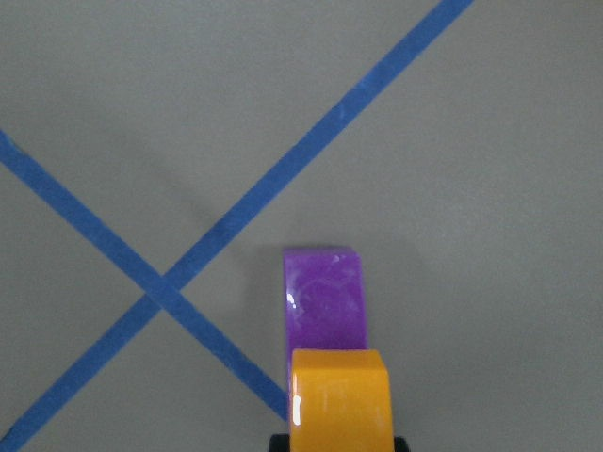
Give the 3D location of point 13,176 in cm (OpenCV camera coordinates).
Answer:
(-11.9, -2.0, 17.9)

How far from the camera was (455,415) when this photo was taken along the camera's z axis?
201 millimetres

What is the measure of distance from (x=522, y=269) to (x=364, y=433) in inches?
4.41

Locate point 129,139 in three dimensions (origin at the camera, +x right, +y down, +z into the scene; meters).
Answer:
(-0.072, -0.035, 0.180)

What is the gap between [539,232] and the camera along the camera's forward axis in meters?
0.195

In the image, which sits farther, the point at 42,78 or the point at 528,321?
the point at 528,321

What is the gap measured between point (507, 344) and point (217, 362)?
0.432 ft

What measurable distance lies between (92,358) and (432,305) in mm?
151

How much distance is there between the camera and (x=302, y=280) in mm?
167

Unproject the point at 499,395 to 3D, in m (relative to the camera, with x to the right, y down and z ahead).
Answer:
(0.091, 0.080, 0.202)

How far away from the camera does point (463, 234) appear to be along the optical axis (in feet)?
0.634

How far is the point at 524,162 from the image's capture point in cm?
19.2

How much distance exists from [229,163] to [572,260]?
0.160 metres

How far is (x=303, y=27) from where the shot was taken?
0.593 feet

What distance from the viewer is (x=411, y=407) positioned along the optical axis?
0.654ft

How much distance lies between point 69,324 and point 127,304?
0.026 meters

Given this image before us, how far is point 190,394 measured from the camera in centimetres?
19.2

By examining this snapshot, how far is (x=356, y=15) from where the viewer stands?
0.595ft

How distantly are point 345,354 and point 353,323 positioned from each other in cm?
2.1
